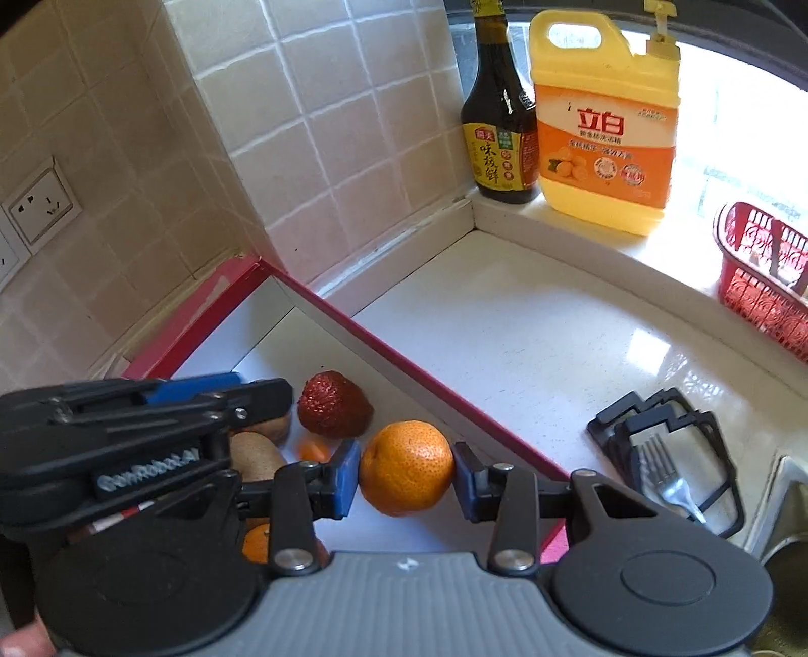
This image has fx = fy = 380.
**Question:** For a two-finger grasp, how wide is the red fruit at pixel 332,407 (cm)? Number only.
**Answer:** 4.8

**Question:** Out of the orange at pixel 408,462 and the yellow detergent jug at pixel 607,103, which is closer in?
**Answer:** orange

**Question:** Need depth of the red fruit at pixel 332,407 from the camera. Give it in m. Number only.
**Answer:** 0.235

